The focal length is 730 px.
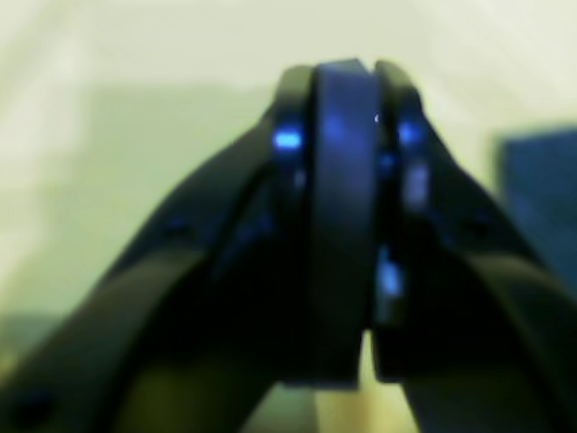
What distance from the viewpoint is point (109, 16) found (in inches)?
6.16

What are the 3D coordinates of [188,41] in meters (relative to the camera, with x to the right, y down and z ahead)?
(-0.021, -0.038, 0.157)

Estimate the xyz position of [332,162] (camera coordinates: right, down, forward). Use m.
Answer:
(0.006, -0.007, 0.096)

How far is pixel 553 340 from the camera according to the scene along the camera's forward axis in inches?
2.68

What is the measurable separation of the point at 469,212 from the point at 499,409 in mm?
24

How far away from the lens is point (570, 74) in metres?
0.165

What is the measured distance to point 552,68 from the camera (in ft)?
0.540

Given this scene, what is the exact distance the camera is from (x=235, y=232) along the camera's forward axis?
88 millimetres

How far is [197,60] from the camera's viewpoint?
6.20 inches

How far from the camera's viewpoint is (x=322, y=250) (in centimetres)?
9.9

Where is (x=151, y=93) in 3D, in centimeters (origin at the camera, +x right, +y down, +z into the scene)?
(-2.9, -2.6, 15.7)

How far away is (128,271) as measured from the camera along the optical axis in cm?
8.1

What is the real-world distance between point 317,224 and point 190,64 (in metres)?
0.073

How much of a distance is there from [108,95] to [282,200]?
7.4 cm

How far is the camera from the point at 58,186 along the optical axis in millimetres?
155
